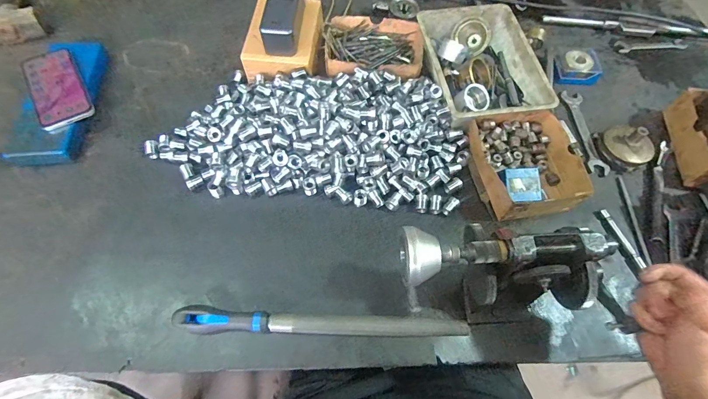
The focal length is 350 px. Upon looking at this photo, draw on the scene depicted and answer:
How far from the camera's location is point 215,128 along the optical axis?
525mm

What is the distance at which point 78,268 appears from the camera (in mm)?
472

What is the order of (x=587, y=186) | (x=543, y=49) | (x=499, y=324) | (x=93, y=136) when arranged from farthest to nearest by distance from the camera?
1. (x=543, y=49)
2. (x=93, y=136)
3. (x=587, y=186)
4. (x=499, y=324)

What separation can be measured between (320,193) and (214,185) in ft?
0.511

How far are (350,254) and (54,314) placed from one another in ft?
1.280

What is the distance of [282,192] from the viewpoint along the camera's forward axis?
0.525m

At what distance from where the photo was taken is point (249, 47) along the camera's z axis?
0.595 meters

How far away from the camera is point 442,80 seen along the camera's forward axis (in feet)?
1.824

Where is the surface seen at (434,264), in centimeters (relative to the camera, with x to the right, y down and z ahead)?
(7.1, 5.7, 30.4)

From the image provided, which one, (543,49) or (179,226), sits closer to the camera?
(179,226)

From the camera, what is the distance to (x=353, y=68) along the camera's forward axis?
0.591 m

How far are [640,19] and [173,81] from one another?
0.941 m

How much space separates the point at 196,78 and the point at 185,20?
168 millimetres

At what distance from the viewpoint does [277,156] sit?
1.665ft

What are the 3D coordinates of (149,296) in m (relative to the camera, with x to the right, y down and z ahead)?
(-0.268, 0.127, 0.455)

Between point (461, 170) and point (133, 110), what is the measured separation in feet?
1.832

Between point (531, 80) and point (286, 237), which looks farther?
point (531, 80)

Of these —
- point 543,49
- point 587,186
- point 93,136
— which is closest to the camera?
point 587,186

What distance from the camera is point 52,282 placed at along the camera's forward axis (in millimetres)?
460

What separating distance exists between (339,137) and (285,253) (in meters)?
0.186

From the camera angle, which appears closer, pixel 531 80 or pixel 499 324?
pixel 499 324

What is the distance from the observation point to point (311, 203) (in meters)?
0.522

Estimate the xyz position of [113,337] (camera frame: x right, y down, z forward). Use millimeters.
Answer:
(-298, 171, 430)
